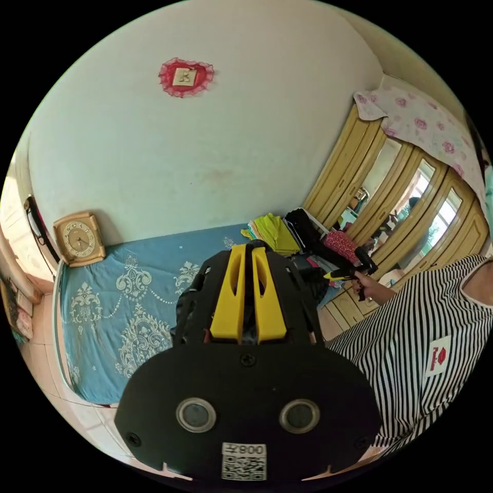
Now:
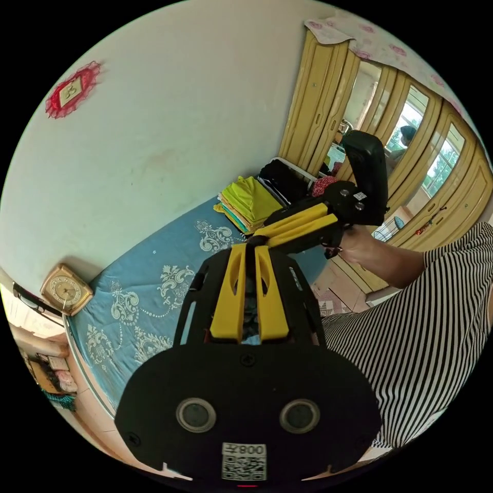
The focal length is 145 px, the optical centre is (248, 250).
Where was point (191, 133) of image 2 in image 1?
[248, 166]
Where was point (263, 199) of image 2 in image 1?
[285, 235]
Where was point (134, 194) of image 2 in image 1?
[187, 192]
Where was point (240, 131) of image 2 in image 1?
[281, 178]
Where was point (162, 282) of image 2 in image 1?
[179, 273]
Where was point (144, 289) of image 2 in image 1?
[160, 274]
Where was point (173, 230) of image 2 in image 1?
[202, 237]
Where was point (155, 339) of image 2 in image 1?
[153, 322]
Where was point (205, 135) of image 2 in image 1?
[256, 171]
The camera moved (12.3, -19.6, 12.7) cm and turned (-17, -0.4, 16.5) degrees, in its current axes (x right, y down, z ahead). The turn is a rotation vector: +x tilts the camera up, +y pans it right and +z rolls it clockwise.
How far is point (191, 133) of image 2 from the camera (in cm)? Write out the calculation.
Match in image 1: (248, 166)
Lens distortion: too large to triangulate
Estimated depth ≈ 68.2 cm
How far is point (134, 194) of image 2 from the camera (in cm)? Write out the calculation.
Match in image 1: (187, 192)
Lens distortion: too large to triangulate
Estimated depth ≈ 69.6 cm
